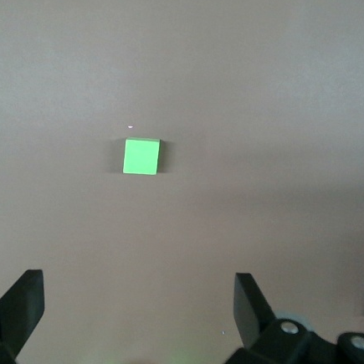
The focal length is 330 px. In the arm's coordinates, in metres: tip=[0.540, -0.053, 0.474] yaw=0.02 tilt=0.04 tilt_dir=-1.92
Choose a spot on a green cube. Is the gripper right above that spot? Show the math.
Green cube: pixel (140, 155)
Where the gripper would land: (158, 168)
Error right in the image ≈ -0.031 m
Error up in the image ≈ 0.031 m
Image right, in the arm's axes = (cos(yaw), sin(yaw)) = (cos(0.02), sin(0.02)) = (1.000, 0.020)
Image up, in the arm's axes = (-sin(yaw), cos(yaw)) = (-0.020, 1.000)
Move = error right × image right + error up × image up = -0.031 × (1.000, 0.020) + 0.031 × (-0.020, 1.000) = (-0.032, 0.030) m
Target = tip + move = (0.540, -0.053) + (-0.032, 0.030) = (0.508, -0.023) m
Length of the move = √((-0.032)² + 0.030²) = 0.044 m
Lined up (within 0.02 m)? 0.044 ≥ 0.02, so no
